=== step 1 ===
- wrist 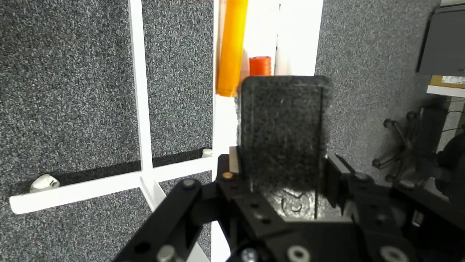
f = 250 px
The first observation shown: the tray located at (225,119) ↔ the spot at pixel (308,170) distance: 85 mm.
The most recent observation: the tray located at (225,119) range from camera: 206 mm.
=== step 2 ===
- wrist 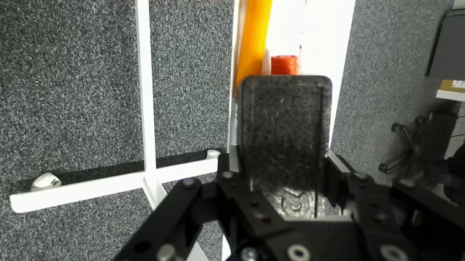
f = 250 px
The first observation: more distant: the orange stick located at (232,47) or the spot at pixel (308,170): The orange stick located at (232,47).
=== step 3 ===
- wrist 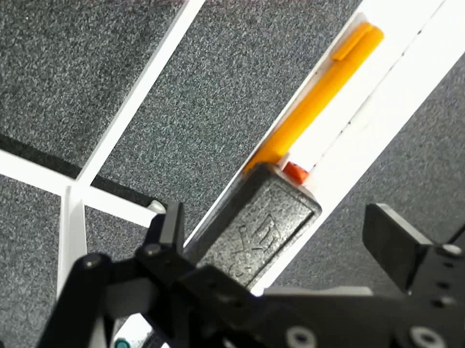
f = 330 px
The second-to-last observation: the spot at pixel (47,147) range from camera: 790 mm.
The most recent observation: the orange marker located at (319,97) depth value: 244 mm.
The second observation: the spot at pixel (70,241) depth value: 901 mm.
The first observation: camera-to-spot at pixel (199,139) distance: 1097 mm.
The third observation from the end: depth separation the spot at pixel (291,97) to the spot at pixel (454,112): 2276 mm.
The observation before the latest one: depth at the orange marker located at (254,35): 160 mm.
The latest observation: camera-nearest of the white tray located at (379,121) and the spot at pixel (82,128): The white tray located at (379,121).
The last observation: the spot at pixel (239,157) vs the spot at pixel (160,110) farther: The spot at pixel (239,157).
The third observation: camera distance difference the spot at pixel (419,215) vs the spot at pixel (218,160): 703 mm.
